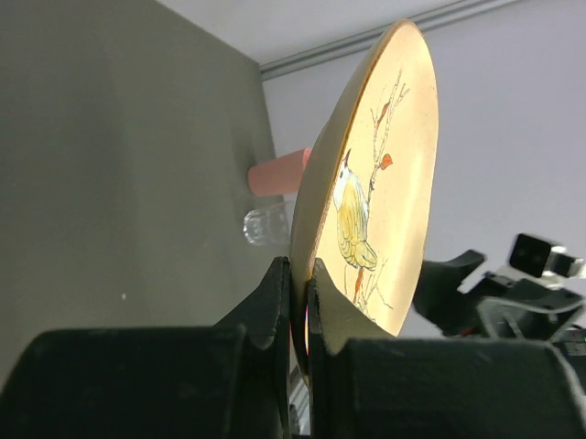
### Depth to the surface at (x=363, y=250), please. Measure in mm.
Approximately 214 millimeters.

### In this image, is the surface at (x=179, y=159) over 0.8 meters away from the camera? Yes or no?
no

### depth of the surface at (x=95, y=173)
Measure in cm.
Somewhere near 39.0 centimeters.

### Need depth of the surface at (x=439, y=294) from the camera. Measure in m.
The camera is 0.382 meters from the surface at (x=439, y=294).

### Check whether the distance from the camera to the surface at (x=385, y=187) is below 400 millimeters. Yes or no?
yes

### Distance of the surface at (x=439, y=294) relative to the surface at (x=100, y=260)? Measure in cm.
approx 36.6 centimeters

